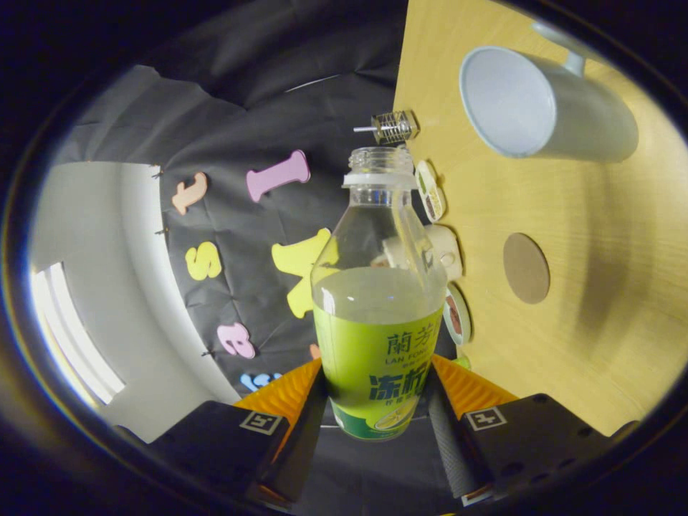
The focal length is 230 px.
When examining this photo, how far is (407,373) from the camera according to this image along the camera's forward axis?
0.082 meters

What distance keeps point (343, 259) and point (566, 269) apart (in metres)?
0.266

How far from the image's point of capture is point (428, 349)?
0.084 meters

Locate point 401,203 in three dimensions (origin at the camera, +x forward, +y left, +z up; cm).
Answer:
(8.2, -2.1, 2.4)

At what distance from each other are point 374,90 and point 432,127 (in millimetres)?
474

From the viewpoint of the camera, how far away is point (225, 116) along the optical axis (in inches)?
30.88

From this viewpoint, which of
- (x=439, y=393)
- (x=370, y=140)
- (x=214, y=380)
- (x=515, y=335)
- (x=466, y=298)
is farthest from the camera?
(x=214, y=380)

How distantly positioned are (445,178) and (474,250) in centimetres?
22.5

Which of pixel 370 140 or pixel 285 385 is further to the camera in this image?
pixel 370 140

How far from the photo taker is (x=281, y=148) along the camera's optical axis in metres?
0.825

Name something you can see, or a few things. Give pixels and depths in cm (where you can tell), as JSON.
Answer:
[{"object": "round brown coaster", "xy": [526, 268], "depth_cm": 26.8}, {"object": "wooden table", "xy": [600, 300]}, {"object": "white cup", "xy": [543, 107]}, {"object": "metal stem", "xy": [392, 128], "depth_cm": 50.8}, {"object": "bottle", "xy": [378, 300], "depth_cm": 7.4}]

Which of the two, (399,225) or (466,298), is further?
(466,298)

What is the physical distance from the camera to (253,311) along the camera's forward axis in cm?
100.4

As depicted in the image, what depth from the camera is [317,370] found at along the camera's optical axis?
4.30 inches

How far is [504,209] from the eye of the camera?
290 mm

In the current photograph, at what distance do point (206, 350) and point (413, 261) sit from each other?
4.929 feet

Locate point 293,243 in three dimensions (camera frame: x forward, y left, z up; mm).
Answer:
(904, 202, 67)

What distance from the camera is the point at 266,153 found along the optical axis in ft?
2.757
